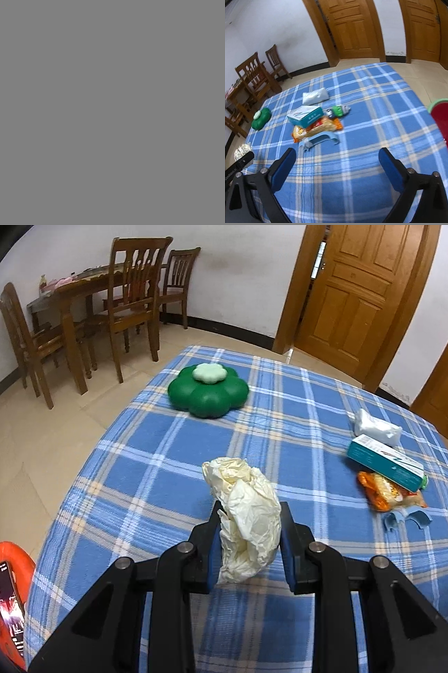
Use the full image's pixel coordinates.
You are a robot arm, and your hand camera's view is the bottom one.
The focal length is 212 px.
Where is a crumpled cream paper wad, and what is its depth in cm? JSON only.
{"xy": [246, 518], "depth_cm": 9.2}
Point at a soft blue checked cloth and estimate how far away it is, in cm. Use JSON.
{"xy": [291, 404], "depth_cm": 27.5}
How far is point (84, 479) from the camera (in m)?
0.149
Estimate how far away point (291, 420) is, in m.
0.254
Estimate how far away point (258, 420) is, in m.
0.240
